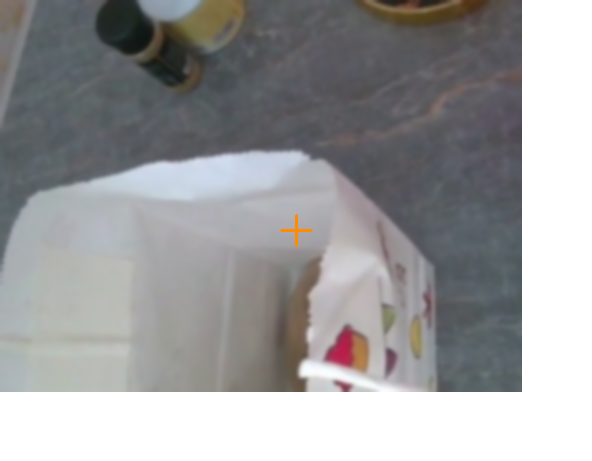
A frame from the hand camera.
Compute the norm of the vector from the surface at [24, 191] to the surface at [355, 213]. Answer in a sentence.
From the surface at [24, 191] to the surface at [355, 213] it is 48.6 centimetres.

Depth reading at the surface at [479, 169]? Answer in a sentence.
The photo places the surface at [479, 169] at a depth of 41.9 centimetres.

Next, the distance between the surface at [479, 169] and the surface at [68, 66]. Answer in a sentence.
The surface at [68, 66] lies at a distance from the surface at [479, 169] of about 42.2 centimetres.

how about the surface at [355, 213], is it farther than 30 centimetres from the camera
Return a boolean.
false

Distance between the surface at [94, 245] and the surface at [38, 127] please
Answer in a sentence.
From the surface at [94, 245] to the surface at [38, 127] it is 41.2 centimetres.

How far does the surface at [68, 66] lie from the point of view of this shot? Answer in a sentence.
Seen from the camera, the surface at [68, 66] lies at a depth of 61.3 centimetres.

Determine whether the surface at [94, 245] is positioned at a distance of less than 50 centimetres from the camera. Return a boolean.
true

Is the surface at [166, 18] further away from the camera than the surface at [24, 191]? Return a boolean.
false

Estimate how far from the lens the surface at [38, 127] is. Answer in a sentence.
The range from the camera to the surface at [38, 127] is 60.9 centimetres.

